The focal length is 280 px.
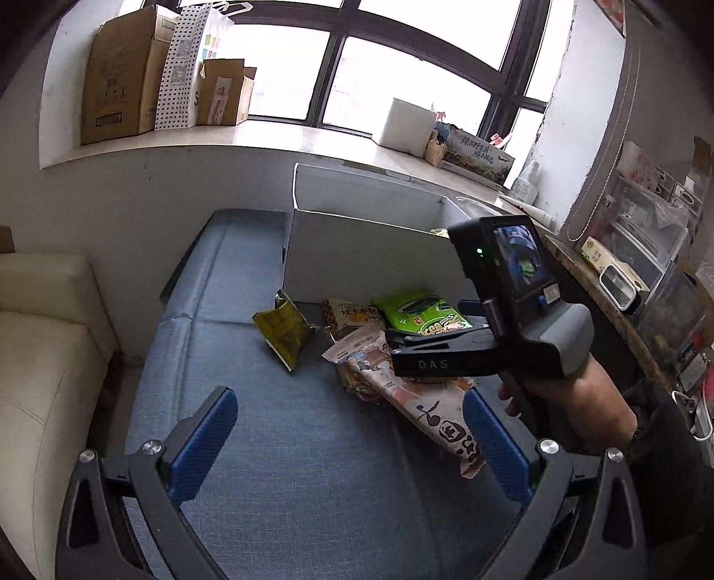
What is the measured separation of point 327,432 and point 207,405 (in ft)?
0.511

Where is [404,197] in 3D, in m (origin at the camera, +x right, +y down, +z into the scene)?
(0.096, -0.205, 0.467)

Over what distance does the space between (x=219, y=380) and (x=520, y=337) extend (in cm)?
24.6

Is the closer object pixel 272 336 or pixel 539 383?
pixel 539 383

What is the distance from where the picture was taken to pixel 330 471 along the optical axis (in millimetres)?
197

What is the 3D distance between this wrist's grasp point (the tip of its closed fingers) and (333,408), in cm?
12.8

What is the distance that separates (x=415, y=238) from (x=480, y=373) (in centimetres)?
18.4

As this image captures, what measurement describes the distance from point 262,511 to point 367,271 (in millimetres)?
270

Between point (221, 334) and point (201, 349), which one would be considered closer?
point (201, 349)

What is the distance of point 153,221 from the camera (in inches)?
17.70

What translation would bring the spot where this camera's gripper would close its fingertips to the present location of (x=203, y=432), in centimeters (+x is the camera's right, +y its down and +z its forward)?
(-5.0, 0.7, -5.4)

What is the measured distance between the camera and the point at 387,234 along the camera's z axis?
29.0 cm

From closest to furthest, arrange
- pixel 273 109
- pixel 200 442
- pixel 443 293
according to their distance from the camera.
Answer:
1. pixel 200 442
2. pixel 443 293
3. pixel 273 109

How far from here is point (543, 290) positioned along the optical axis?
0.159 metres

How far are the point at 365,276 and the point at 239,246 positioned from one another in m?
0.209

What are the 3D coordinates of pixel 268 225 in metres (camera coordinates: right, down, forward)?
(-0.149, -0.150, 0.460)

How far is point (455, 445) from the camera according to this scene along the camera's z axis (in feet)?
0.596

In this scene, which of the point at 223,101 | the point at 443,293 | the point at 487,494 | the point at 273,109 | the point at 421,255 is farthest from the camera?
the point at 273,109

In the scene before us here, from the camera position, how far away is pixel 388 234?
29.0cm

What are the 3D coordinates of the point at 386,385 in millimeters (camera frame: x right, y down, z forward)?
(29, 64, 223)

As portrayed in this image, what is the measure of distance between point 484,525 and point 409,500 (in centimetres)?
8.7

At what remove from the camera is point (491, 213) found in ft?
1.574

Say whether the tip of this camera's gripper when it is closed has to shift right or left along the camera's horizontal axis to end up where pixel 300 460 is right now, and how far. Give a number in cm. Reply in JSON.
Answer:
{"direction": "left", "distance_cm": 4.2}

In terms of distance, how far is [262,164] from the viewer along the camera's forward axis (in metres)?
0.436

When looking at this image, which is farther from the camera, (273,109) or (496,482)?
(273,109)

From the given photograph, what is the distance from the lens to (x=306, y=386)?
25.3 centimetres

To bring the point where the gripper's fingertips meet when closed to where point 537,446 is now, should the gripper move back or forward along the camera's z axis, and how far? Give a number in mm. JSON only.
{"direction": "back", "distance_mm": 67}
